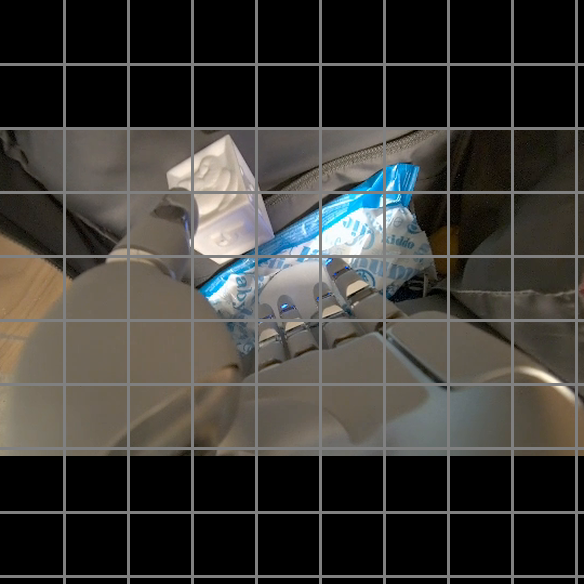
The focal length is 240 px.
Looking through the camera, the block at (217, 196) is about 14.8 centimeters away.
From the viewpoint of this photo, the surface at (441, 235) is 26.1 centimeters away.
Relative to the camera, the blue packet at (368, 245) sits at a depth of 23.5 centimeters.
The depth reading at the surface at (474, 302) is 16.0 centimeters.
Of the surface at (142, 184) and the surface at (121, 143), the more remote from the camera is the surface at (142, 184).
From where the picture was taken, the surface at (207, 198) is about 14.9 centimeters away.
